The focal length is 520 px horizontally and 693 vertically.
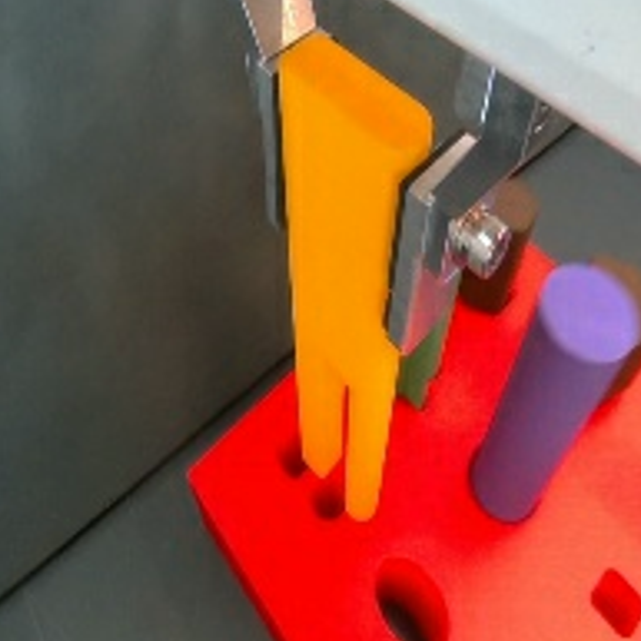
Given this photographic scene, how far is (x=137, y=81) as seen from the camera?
29.2cm

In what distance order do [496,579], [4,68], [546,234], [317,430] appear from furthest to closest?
1. [546,234]
2. [4,68]
3. [496,579]
4. [317,430]

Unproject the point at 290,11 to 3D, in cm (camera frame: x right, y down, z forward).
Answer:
(-0.7, -5.4, 12.5)

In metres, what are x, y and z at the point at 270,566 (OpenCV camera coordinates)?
(-0.023, 0.085, 0.235)

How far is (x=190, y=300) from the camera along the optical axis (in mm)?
311

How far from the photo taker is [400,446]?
0.264 metres

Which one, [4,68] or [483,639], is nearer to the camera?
[483,639]

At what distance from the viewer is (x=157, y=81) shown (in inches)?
11.69

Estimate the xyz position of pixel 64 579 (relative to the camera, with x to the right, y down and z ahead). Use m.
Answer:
(-0.142, 0.108, 0.280)

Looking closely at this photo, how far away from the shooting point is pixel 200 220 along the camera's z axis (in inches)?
12.27

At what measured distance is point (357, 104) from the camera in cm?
11.4

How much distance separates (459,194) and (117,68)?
0.244 metres

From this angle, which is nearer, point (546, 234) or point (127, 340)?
point (127, 340)

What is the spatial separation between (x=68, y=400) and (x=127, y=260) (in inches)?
2.60

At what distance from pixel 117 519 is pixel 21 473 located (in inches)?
2.17

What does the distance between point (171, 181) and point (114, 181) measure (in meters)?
0.031

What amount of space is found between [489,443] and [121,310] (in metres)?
0.203

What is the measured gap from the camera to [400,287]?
0.403 ft

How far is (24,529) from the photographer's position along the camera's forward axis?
0.273m

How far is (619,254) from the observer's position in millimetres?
398

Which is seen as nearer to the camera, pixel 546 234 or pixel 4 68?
pixel 4 68

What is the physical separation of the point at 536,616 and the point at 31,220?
0.285m

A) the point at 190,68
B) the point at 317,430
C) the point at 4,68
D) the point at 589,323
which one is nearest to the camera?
the point at 589,323
